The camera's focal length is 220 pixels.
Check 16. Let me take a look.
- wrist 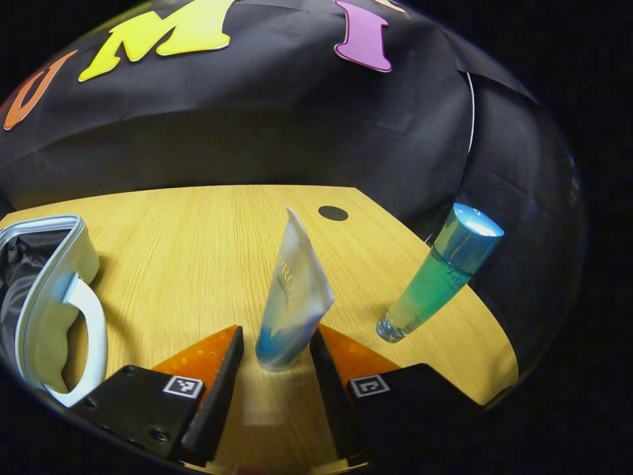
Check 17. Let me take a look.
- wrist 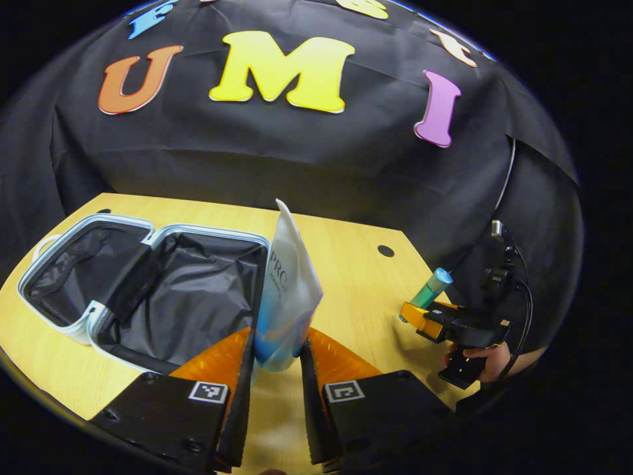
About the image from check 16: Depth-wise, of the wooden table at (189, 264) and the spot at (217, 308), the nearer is the spot at (217, 308).
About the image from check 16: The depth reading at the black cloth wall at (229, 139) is 31 cm.
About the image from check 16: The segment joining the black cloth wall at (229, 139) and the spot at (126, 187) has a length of 24 cm.
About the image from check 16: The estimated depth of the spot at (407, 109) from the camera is 38 cm.
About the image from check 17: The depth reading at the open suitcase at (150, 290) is 25 cm.
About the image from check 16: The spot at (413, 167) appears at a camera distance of 48 cm.
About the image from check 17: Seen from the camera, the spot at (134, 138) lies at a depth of 35 cm.
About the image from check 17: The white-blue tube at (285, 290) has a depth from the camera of 9 cm.
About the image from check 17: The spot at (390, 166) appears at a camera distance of 53 cm.
